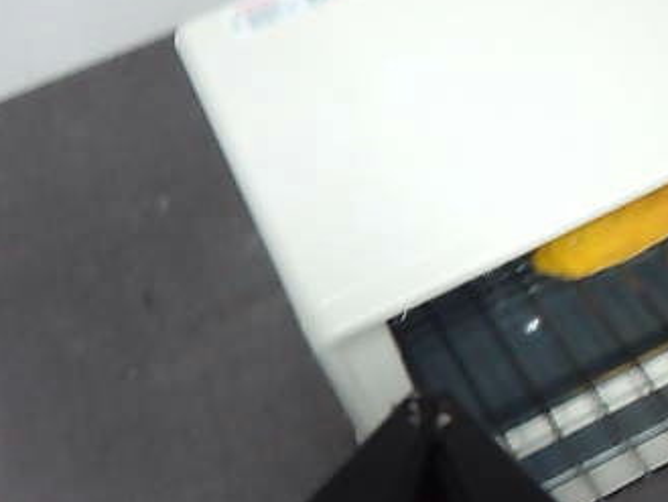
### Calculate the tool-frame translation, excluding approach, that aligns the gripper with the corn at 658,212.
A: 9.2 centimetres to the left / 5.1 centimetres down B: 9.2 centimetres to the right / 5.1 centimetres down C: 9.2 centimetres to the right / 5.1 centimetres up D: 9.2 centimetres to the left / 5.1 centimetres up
B

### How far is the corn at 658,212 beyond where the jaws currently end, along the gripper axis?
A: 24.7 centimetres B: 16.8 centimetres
A

